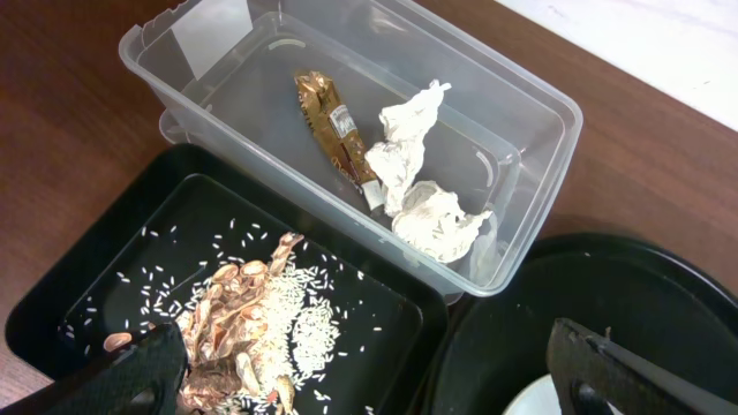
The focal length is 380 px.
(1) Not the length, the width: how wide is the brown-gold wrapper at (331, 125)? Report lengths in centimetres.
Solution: Around 3.6 centimetres
